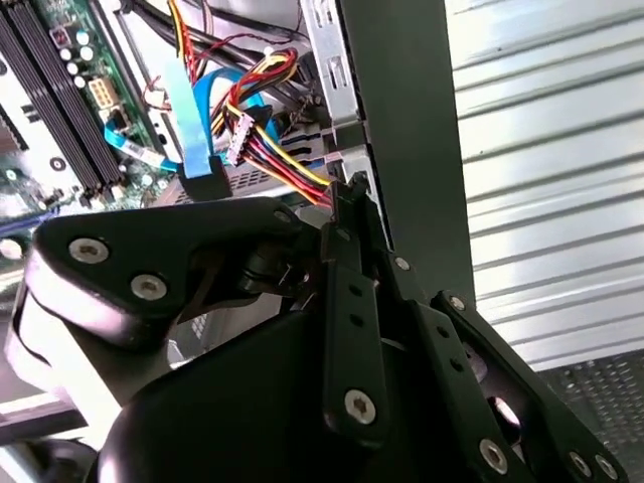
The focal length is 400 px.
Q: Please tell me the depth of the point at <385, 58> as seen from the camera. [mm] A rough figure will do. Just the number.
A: 146
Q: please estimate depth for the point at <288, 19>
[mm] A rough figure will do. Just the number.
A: 286
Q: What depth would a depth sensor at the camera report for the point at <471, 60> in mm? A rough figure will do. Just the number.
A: 308
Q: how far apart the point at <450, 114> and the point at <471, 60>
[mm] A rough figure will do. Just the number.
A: 188
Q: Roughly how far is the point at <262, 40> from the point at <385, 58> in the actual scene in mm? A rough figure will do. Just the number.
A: 172
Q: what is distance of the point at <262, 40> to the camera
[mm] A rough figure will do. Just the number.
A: 285
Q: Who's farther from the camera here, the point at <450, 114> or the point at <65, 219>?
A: point at <450, 114>
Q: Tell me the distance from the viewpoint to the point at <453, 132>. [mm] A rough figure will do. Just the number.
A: 161
